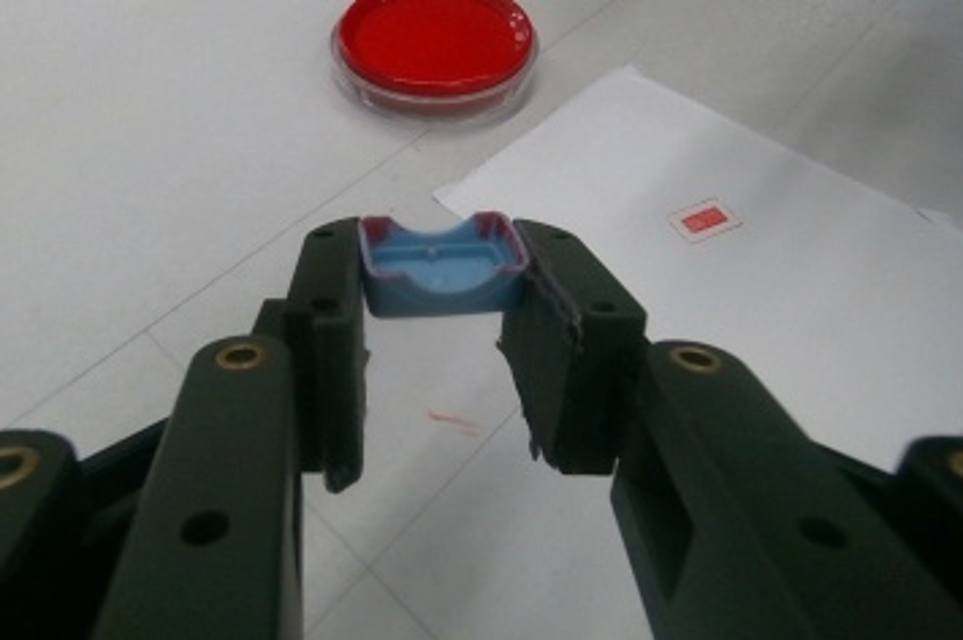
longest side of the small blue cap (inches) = 0.9
